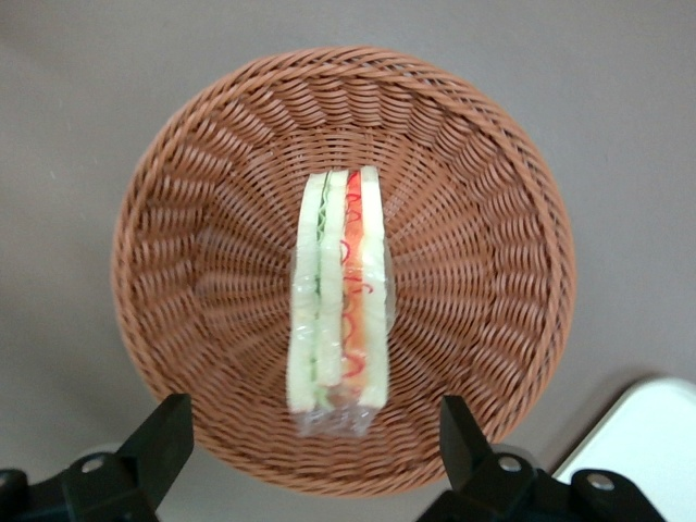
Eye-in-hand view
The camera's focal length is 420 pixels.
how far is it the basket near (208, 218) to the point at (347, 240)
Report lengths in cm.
12.4 centimetres
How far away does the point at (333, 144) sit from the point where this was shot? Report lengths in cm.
28.7 centimetres
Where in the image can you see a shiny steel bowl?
There isn't a shiny steel bowl in this view.
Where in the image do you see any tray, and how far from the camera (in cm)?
(653, 436), 33.1 centimetres
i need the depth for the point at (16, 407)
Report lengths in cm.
35.5 centimetres
